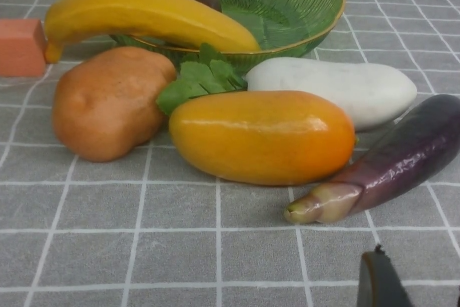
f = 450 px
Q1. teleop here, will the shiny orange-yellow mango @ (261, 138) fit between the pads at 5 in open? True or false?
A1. true

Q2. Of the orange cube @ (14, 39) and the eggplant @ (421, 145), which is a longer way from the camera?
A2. the orange cube

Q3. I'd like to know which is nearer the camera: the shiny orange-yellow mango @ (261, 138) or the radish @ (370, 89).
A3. the shiny orange-yellow mango

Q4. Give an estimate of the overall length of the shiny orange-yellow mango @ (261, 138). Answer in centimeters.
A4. 11.3 cm

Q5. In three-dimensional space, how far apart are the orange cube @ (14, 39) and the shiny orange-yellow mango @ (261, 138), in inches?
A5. 9.2 in

